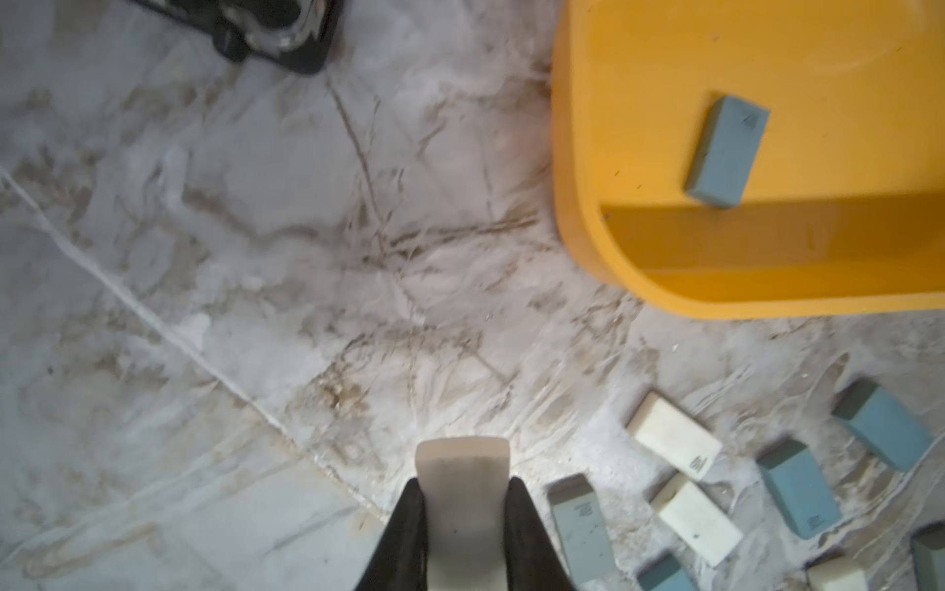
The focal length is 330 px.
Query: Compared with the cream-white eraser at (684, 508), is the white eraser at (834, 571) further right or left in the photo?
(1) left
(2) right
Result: 2
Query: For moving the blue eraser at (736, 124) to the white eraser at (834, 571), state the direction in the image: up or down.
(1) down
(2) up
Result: 1
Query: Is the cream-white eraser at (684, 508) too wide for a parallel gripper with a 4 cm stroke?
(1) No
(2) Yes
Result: 1
